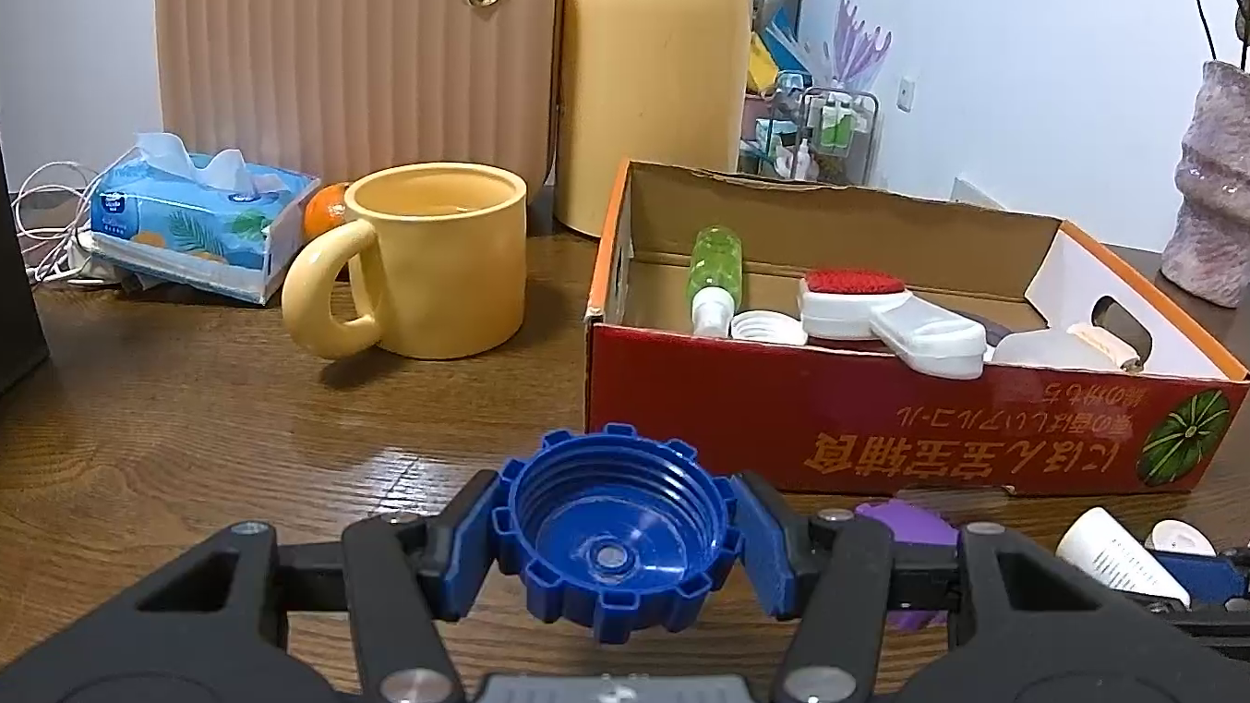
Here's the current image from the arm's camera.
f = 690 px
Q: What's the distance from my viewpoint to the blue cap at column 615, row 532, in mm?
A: 146 millimeters
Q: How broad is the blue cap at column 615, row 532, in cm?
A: 4.7 centimeters
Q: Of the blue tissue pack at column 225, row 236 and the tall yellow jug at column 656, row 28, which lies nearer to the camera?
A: The blue tissue pack
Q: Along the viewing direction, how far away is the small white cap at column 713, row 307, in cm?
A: 35.5 centimeters
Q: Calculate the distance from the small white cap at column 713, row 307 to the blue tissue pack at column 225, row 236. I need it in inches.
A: 10.9 inches
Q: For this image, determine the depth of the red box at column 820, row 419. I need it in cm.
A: 24.6 centimeters
